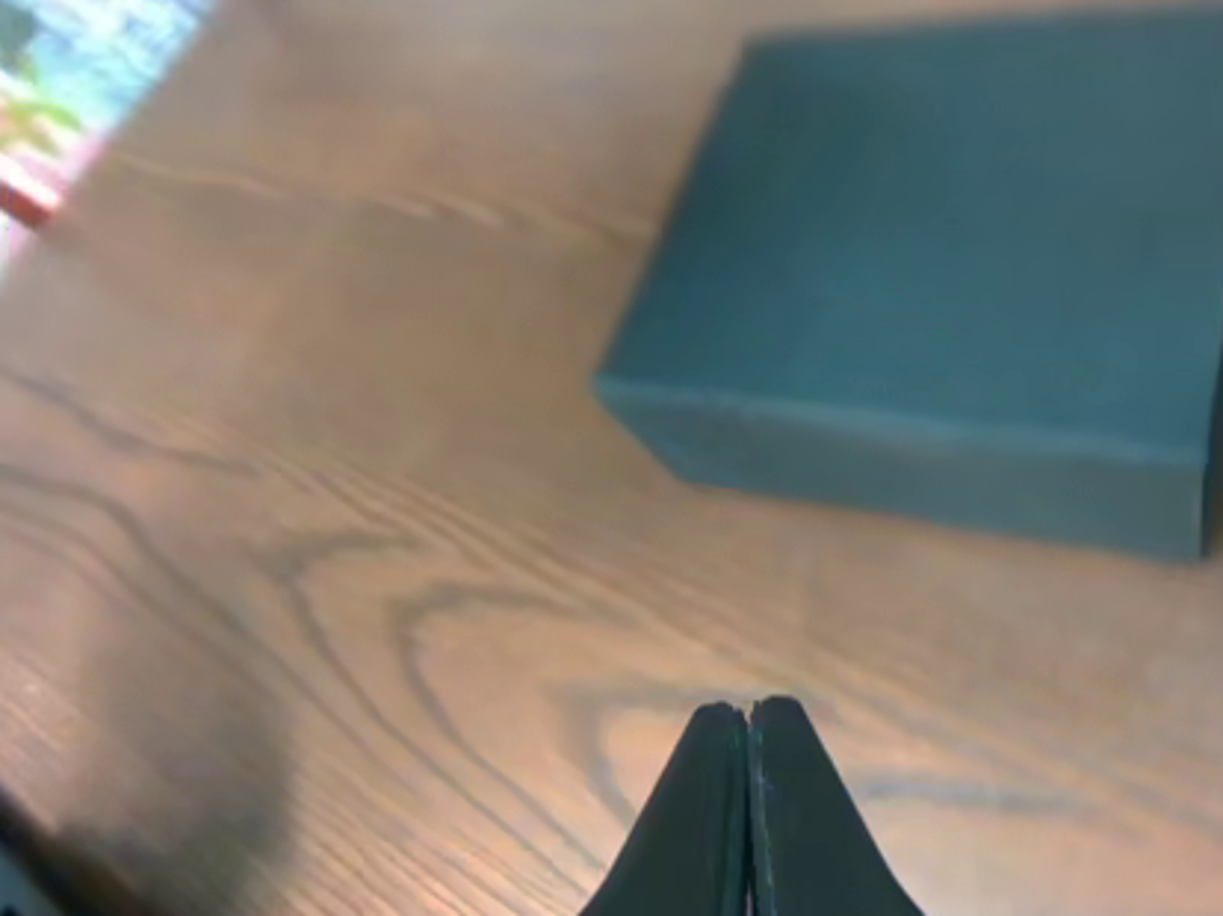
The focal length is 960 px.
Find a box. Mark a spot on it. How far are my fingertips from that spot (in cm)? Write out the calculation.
Where the fingertips would meet: at (730, 775), depth ≈ 9.5 cm
Box: at (961, 270), depth ≈ 30.7 cm
Forward = object depth - fingertip depth = 30.7 - 9.5 = 21.2 cm
Right of the fingertips ≈ 7.4 cm
Down from the fingertips ≈ -8.4 cm
Total distance = √(forward² + right² + down²) = √(21.2² + 7.4² + (-8.4)²) = 24.0 cm
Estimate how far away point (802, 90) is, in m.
0.381
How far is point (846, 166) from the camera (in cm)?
34.9
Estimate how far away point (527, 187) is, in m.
0.560
